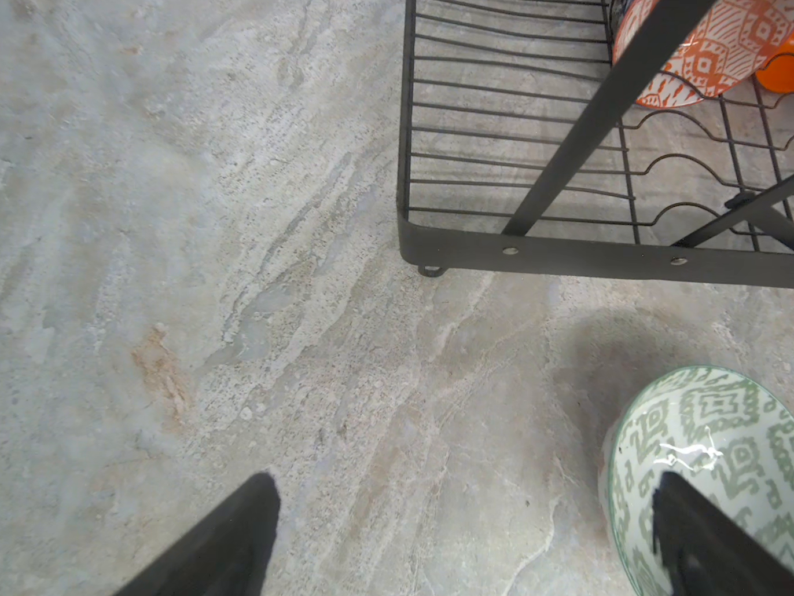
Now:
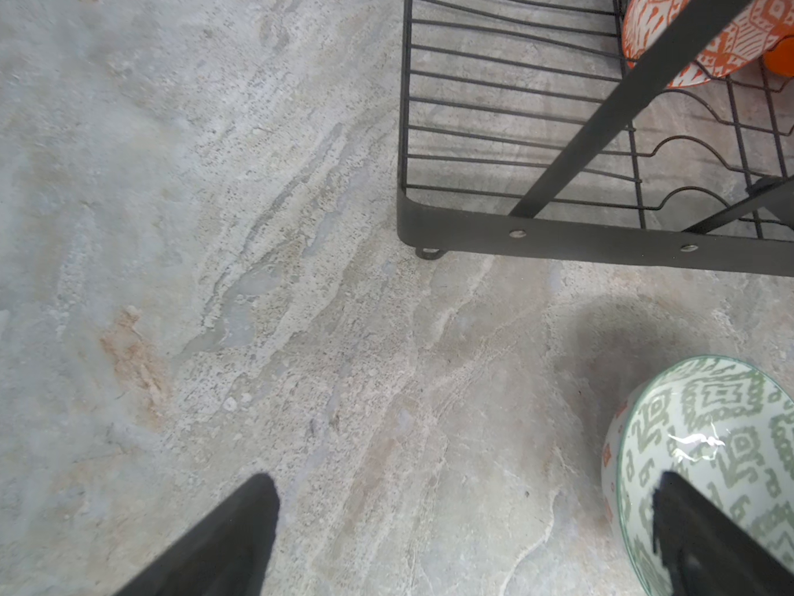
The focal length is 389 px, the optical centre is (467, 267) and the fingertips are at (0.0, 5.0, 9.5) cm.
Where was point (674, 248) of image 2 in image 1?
[664, 262]
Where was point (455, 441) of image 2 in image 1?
[456, 450]
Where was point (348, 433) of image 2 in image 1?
[354, 442]
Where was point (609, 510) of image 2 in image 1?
[606, 521]
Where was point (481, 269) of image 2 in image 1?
[481, 285]
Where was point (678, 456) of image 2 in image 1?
[678, 465]
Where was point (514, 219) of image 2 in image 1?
[506, 237]
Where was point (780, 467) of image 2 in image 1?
[780, 478]
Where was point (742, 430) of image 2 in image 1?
[741, 441]
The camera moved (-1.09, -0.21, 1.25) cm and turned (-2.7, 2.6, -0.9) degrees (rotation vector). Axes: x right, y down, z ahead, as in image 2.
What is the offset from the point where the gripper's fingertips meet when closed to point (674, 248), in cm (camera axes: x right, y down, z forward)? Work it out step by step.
In image 1: (664, 262)
Lens distortion: small
Corrected for the turn = (664, 262) rotated by (2.7, -2.6, 0.9) degrees = (643, 247)
Shift in x = 643 - 674 = -31 px
Pixels from centre = 643 - 467 = 176 px
Depth = (focal length × move right - pixels from centre × move ahead) / shift = (389 × (-1.09) - 176 × 1.25) / (-31) = (-424.01 - 220) / (-31) = -644.01 / (-31) = 20.8 cm
Right of the camera = (x - centre x) × depth / focal length = (674 - 467) × 20.8 / 389 = 11.1 cm
Down from the camera = (y - centre y) × depth / focal length = (248 - 267) × 20.8 / 389 = -1.0 cm
From the fingertips = (right, down, depth) - fingertips = (11.1, -1.0, 20.8) - (0.0, 5.0, 9.5) = (11.1, -6.0, 11.3) cm
Between the fingers? no
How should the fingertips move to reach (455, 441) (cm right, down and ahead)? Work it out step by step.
In image 1: (456, 450)
Lens distortion: small
Corrected for the turn = (456, 450) rotated by (2.7, -2.6, 0.9) degrees = (436, 428)
Shift in x = 436 - 455 = -19 px
Pixels from centre = 436 - 467 = -31 px
Depth = (focal length × move right - pixels from centre × move ahead) / shift = (389 × (-1.09) - (-31) × 1.25) / (-19) = (-424.01 - (-38.75)) / (-19) = -385.26 / (-19) = 20.3 cm
Right of the camera ≈ -0.6 cm
Down from the camera ≈ 8.5 cm
From the fingertips = (right, down, depth) - fingertips = (-0.6, 8.5, 20.3) - (0.0, 5.0, 9.5) = (-0.6, 3.5, 10.8) cm
Between the fingers? no
